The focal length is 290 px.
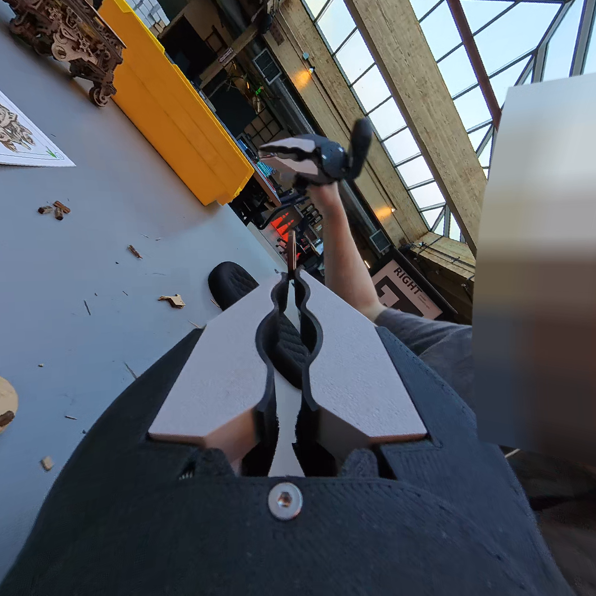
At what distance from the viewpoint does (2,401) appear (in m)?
0.095

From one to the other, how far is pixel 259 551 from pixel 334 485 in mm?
16

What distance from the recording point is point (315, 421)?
7.1 cm

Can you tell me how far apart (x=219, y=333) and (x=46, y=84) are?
1.184 ft

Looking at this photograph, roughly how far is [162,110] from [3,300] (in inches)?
17.05

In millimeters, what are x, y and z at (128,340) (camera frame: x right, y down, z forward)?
(-99, 25, 168)

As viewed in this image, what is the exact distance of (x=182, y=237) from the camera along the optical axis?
13.09 inches

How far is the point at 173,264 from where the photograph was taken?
27.5cm

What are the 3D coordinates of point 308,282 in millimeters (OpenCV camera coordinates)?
(5, -7, 120)

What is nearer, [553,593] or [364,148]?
[553,593]

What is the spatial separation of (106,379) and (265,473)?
0.118 meters

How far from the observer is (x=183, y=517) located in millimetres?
48

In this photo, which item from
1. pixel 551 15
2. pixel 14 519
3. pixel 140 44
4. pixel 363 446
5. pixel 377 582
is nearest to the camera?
pixel 377 582

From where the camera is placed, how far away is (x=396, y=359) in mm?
84

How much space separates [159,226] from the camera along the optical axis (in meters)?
0.302

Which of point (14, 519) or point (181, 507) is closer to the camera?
point (181, 507)

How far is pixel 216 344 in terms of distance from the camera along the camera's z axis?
89mm

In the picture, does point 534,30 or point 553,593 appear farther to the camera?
point 534,30

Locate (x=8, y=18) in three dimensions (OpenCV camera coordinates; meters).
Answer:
(-0.300, -0.291, 0.298)

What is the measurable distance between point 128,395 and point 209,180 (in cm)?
47.8

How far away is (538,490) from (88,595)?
341 mm

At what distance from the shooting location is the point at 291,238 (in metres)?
0.149

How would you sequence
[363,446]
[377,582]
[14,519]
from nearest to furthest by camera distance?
[377,582] → [363,446] → [14,519]
